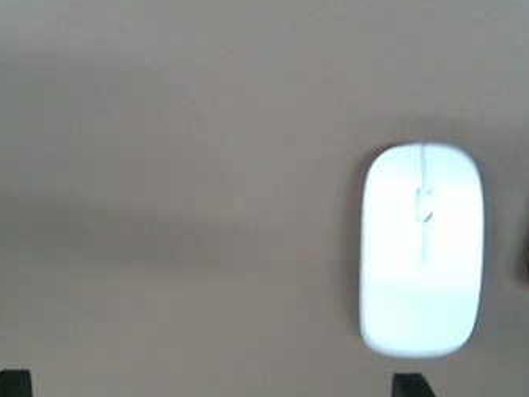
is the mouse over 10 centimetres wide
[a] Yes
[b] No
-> b
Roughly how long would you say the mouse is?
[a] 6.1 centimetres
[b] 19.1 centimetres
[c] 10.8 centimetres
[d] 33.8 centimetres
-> c
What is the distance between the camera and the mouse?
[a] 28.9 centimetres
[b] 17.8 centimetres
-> a
